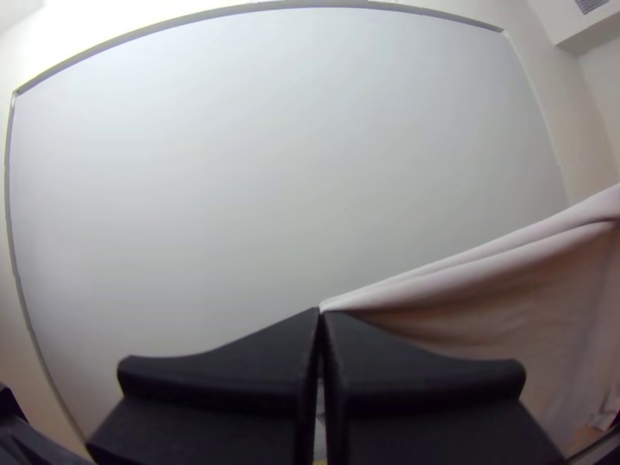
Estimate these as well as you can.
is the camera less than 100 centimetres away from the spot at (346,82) Yes
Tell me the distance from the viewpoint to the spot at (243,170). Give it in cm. 64.3 centimetres
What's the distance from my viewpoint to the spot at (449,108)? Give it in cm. 76.5 centimetres
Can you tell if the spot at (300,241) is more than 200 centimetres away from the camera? No
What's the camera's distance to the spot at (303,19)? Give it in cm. 69.9 centimetres
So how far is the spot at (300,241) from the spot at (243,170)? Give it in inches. 8.0 inches
